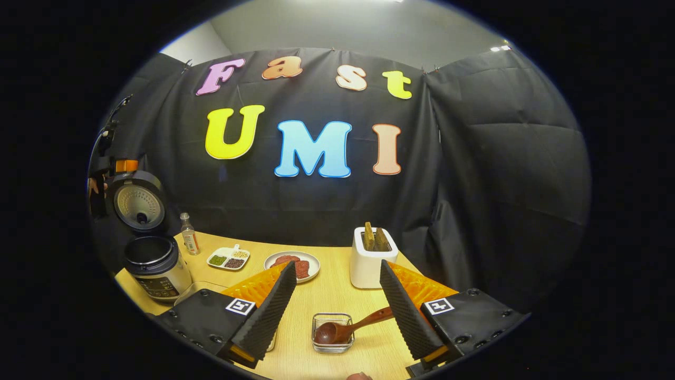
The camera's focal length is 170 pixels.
the spot at (230, 179) z-depth: 742 mm
the wooden tabletop seen at (327, 301) z-depth: 391 mm
the spot at (450, 275) z-depth: 630 mm
the white chopstick holder seen at (370, 257) z-depth: 416 mm
the spot at (353, 191) z-depth: 878 mm
the spot at (402, 224) z-depth: 961 mm
viewer distance to the spot at (301, 253): 627 mm
straight-line distance the white chopstick holder seen at (370, 257) to the wooden tabletop seen at (327, 301): 196 mm
